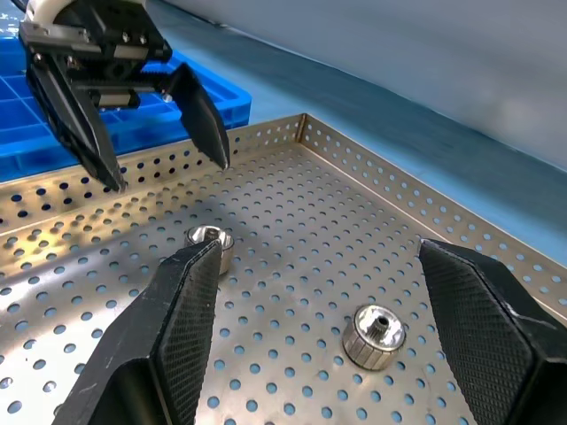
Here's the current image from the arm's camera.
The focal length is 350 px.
Give the 3D distance separating the spot at (330, 72) and the spot at (112, 293). -> approximately 57.4 centimeters
Is the spot at (225, 186) more than 80 centimeters from where the picture was taken? -> nope
Depth of the spot at (330, 72) from the viewer? -> approximately 65.3 centimeters
From the spot at (65, 88), how far is the spot at (336, 369)? -> approximately 21.4 centimeters
